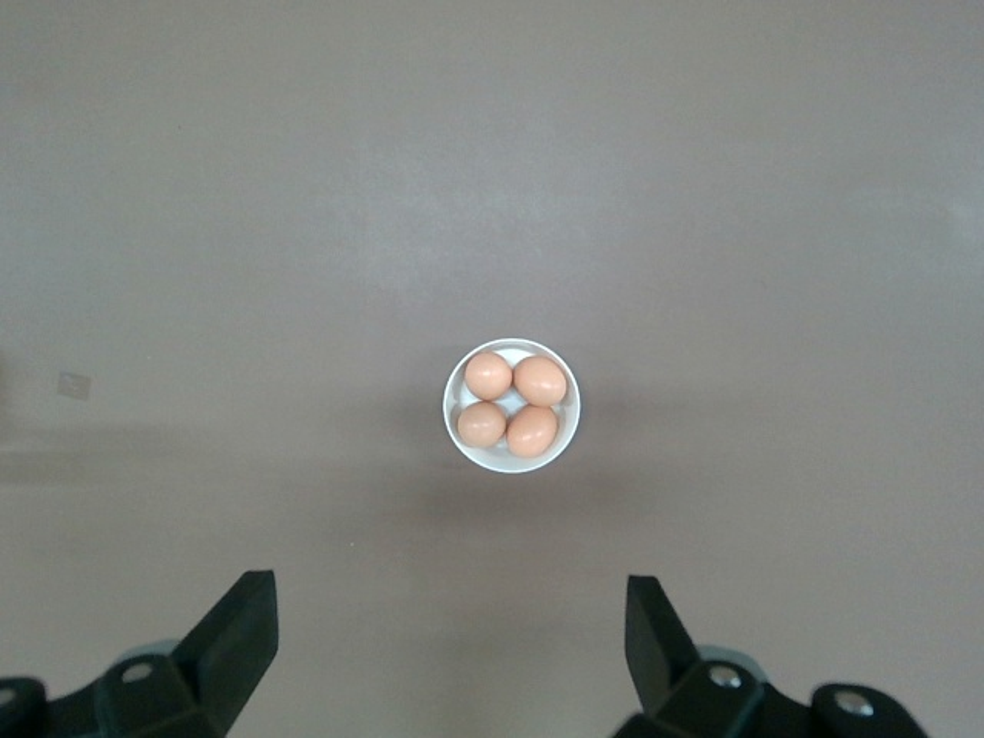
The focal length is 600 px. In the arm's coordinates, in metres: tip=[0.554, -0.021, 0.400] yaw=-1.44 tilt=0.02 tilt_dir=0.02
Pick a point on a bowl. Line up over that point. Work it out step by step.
Bowl: at (514, 349)
Spot straight below the gripper: (479, 398)
Error right in the picture ~ 0.032 m
Error up in the picture ~ 0.041 m
Picture right, in the arm's axes = (cos(yaw), sin(yaw)) = (cos(-1.44), sin(-1.44)) = (0.130, -0.991)
Picture up, in the arm's axes = (-sin(yaw), cos(yaw)) = (0.991, 0.130)
Move = error right * picture right + error up * picture up = 0.032 * (0.130, -0.991) + 0.041 * (0.991, 0.130) = (0.045, -0.026) m
New position = tip + move = (0.554, -0.021) + (0.045, -0.026) = (0.599, -0.047) m
Length of the move = sqrt(0.045**2 + (-0.026)**2) = 0.052 m
Already lined up (within 0.02 m)? 0.052 >= 0.02, so no
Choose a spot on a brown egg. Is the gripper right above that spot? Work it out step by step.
Brown egg: at (531, 434)
Spot straight below the gripper: (479, 398)
Error right in the picture ~ 0.045 m
Error up in the picture ~ -0.031 m
Picture right, in the arm's axes = (cos(yaw), sin(yaw)) = (cos(-1.44), sin(-1.44)) = (0.130, -0.991)
Picture up, in the arm's axes = (-sin(yaw), cos(yaw)) = (0.991, 0.130)
Move = error right * picture right + error up * picture up = 0.045 * (0.130, -0.991) + (-0.031) * (0.991, 0.130) = (-0.025, -0.049) m
New position = tip + move = (0.554, -0.021) + (-0.025, -0.049) = (0.529, -0.070) m
Length of the move = sqrt((-0.025)**2 + (-0.049)**2) = 0.055 m
Lined up (within 0.02 m)? 0.055 >= 0.02, so no
